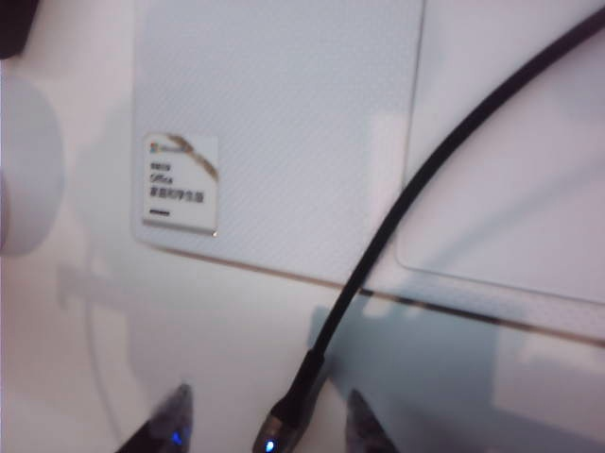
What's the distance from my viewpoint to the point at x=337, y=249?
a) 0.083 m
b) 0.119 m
b) 0.119 m
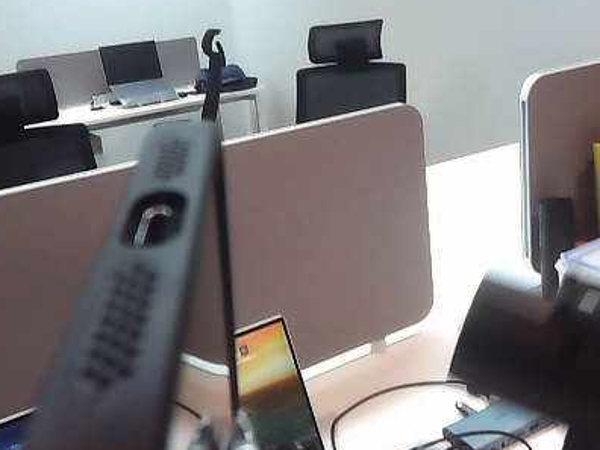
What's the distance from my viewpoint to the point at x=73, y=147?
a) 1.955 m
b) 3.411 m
a) 1.955 m
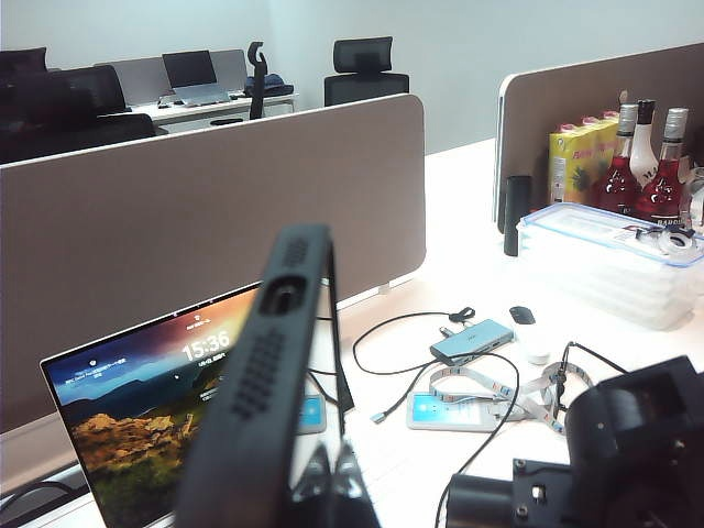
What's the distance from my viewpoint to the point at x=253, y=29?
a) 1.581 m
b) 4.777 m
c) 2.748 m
b) 4.777 m
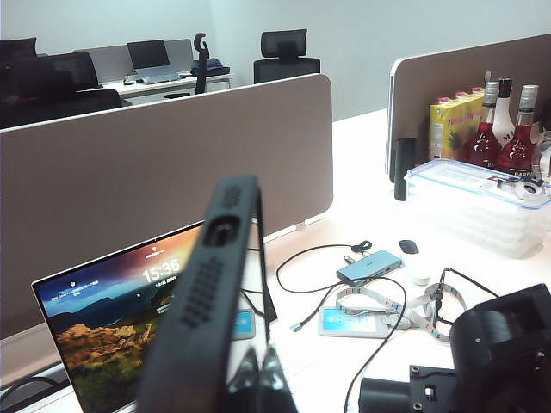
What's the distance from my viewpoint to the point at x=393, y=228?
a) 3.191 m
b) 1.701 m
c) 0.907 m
c) 0.907 m
